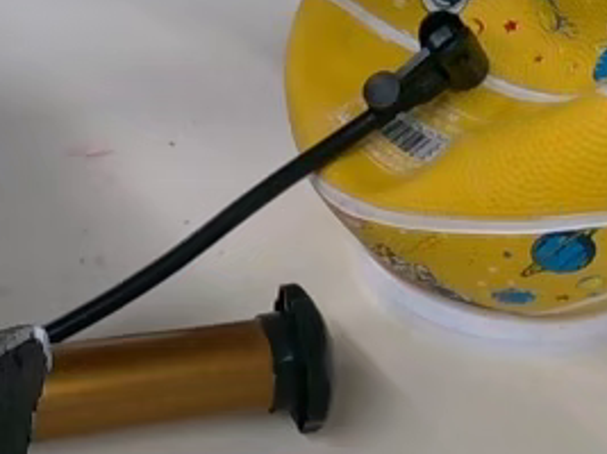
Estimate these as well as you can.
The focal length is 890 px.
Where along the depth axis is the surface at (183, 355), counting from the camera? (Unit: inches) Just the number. 10.0
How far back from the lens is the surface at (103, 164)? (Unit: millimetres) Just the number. 407
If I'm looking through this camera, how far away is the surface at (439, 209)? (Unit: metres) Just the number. 0.254
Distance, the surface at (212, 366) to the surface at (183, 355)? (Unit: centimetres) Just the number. 0.9
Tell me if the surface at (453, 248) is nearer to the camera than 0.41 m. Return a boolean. True
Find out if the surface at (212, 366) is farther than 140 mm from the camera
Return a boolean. True
